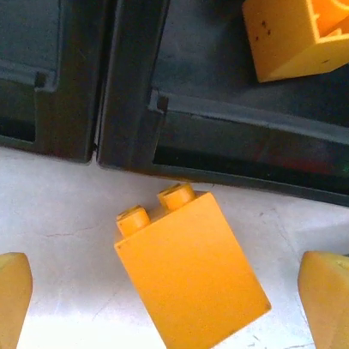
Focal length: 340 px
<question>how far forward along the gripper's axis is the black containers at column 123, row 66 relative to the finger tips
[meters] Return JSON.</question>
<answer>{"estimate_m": 0.005}</answer>
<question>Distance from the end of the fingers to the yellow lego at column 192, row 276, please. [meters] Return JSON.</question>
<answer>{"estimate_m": 0.008}</answer>
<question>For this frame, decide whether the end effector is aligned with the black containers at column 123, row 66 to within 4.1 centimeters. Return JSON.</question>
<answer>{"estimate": false}</answer>
